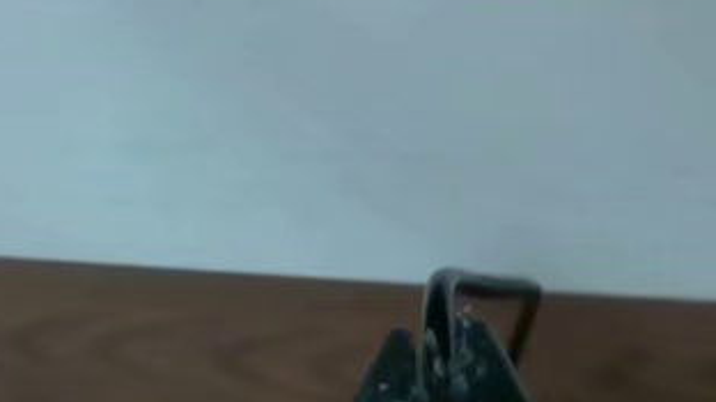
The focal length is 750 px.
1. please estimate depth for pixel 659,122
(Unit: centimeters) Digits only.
57.3
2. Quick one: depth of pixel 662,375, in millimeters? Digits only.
625
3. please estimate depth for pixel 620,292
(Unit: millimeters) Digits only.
683
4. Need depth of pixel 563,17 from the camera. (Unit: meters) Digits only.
0.538
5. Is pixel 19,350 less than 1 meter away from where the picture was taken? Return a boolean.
True
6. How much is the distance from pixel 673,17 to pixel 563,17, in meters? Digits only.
0.080
